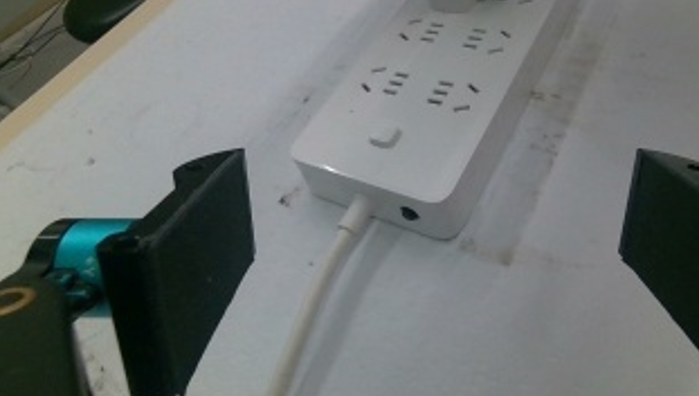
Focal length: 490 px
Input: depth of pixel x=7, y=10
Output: Around 1581 mm
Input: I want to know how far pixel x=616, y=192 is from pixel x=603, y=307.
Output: Around 55 mm
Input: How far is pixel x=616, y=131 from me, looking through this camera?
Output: Around 223 mm
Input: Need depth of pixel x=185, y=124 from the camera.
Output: Around 329 mm
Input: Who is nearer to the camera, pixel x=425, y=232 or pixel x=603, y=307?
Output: Pixel x=603, y=307
